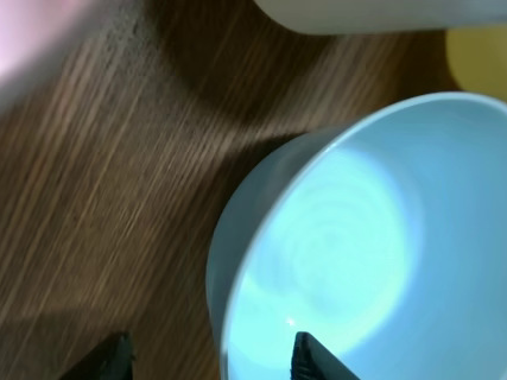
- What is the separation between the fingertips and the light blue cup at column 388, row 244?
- 10.3 centimeters
